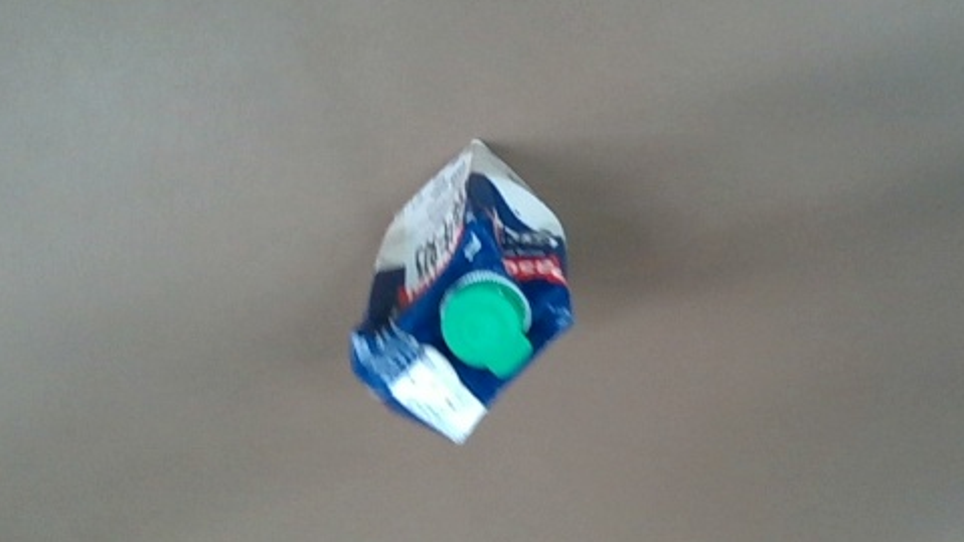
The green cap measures 3.6 cm across.
